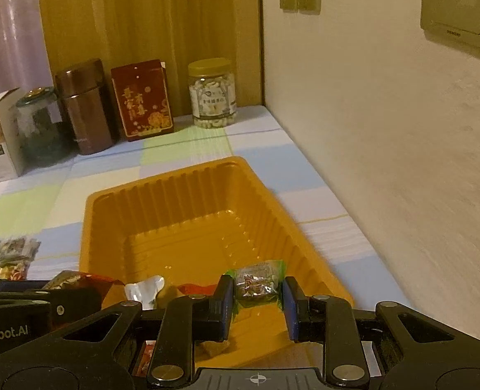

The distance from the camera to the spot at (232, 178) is 40.7 centimeters.
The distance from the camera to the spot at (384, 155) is 30.1 centimeters.
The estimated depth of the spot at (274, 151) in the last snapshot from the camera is 55.3 centimeters.
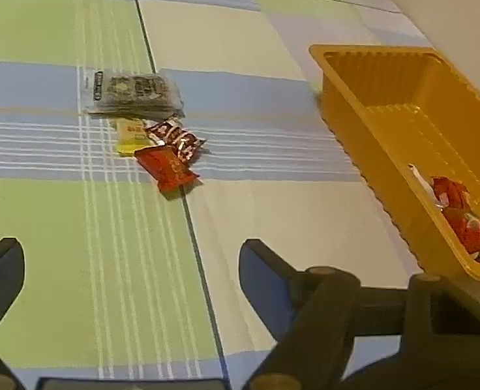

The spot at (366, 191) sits 44.1 centimeters from the camera.
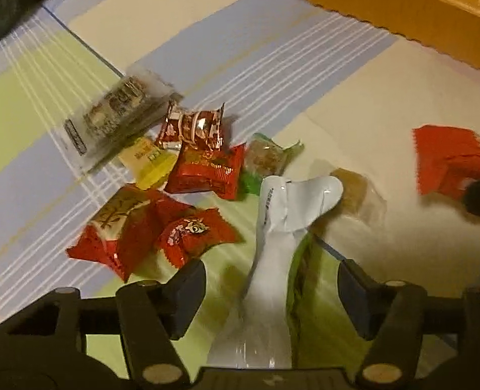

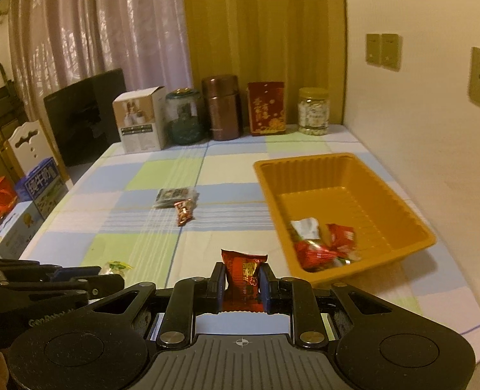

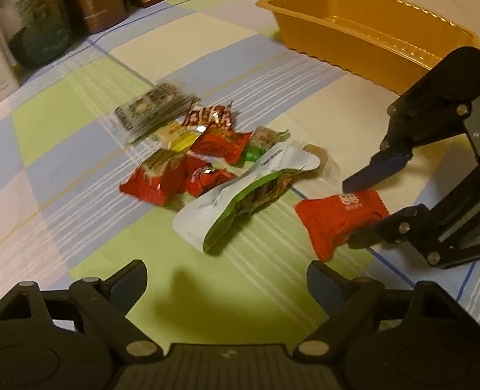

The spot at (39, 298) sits 7.2 centimeters from the camera.
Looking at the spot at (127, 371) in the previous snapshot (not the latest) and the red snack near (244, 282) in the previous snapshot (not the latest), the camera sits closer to the spot at (127, 371) in the previous snapshot (not the latest).
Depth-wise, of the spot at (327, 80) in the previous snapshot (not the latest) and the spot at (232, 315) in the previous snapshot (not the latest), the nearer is the spot at (232, 315) in the previous snapshot (not the latest).
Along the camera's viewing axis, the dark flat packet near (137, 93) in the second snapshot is 40.8 centimeters out.
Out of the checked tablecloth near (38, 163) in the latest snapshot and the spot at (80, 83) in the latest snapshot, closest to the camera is the checked tablecloth near (38, 163) in the latest snapshot.
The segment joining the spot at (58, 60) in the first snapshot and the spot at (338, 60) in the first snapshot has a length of 60.8 centimeters.
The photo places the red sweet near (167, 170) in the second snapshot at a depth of 37.3 centimeters.
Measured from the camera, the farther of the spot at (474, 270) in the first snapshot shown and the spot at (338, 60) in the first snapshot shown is the spot at (338, 60) in the first snapshot shown.
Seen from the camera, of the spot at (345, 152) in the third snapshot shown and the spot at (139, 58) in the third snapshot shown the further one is the spot at (139, 58) in the third snapshot shown.
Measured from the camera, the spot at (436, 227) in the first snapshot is 23.1 centimeters away.
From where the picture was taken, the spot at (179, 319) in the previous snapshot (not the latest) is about 6.2 centimeters away.
